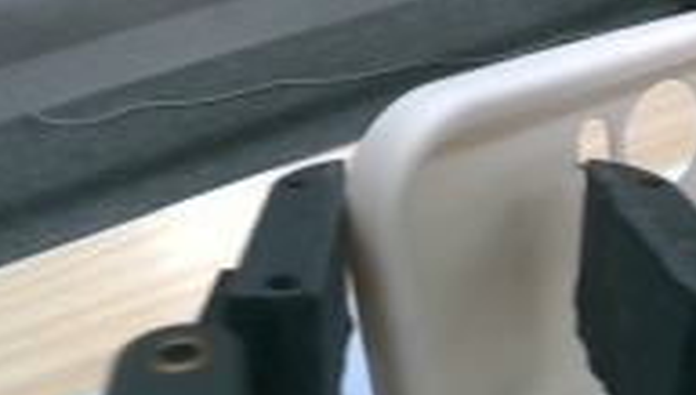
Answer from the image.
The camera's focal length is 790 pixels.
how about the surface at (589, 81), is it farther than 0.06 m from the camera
Yes

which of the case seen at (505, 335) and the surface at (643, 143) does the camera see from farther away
surface at (643, 143)

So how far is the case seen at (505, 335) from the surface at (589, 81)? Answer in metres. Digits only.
0.043

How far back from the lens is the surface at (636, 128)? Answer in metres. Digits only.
0.353

